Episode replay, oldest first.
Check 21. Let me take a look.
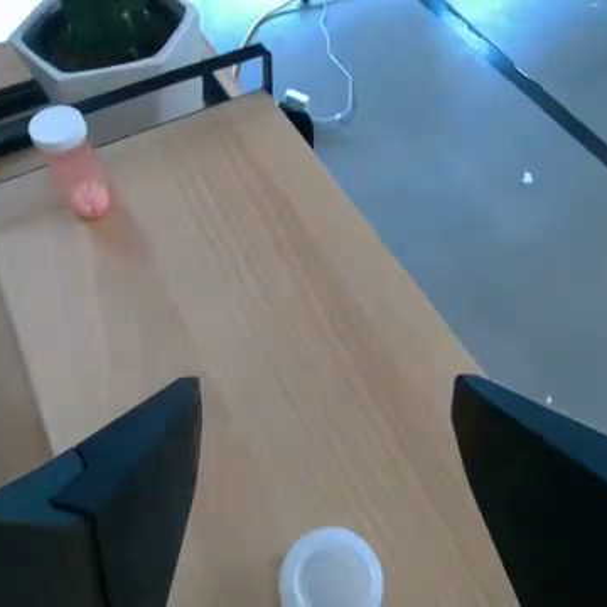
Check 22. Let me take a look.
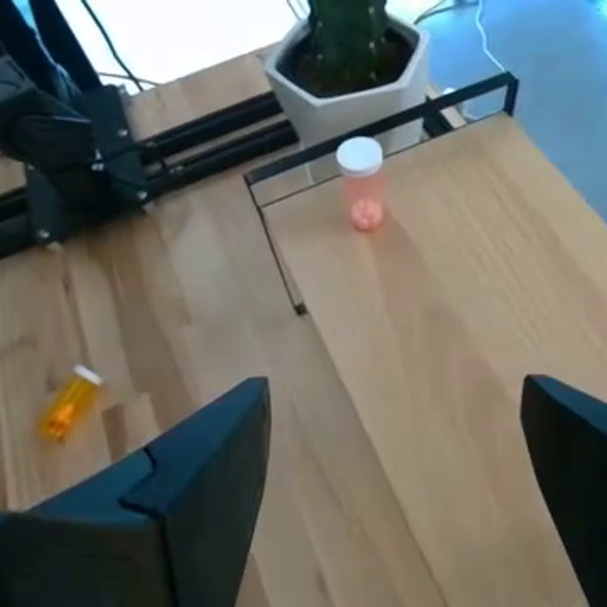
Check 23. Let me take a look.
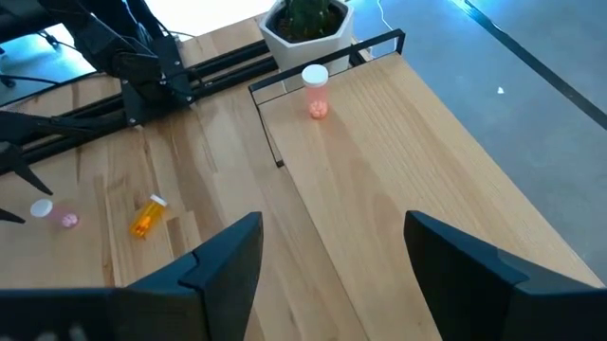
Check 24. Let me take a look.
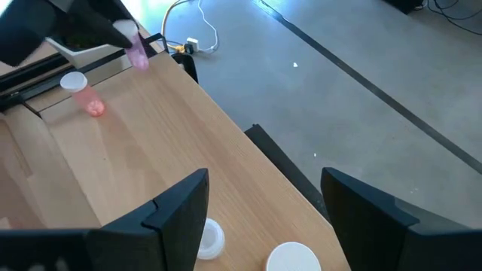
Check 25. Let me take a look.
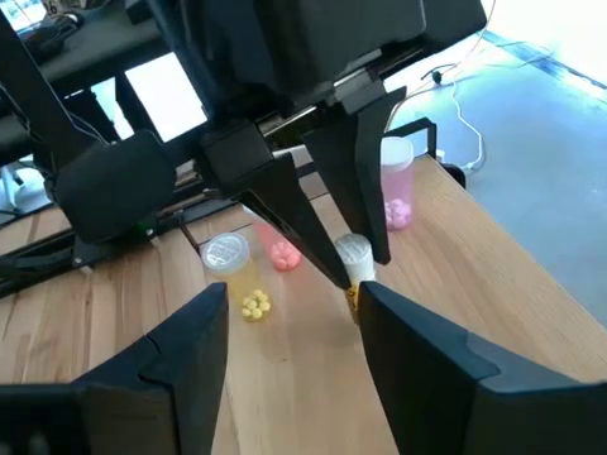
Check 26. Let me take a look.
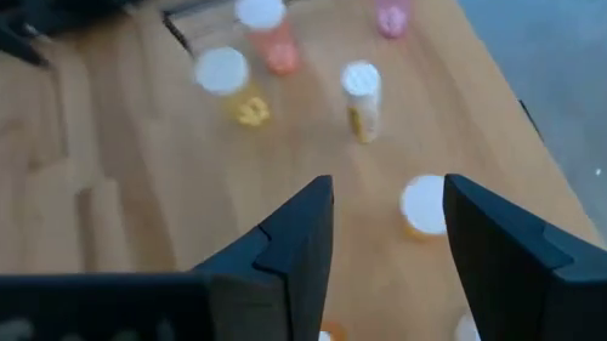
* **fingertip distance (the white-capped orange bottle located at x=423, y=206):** 74 millimetres
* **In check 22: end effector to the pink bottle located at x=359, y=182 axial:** 233 millimetres
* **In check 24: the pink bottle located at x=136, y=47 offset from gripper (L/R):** Left 157 millimetres
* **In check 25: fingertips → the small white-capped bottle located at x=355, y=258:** 88 millimetres
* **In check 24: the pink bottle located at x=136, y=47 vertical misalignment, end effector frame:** Up 52 millimetres
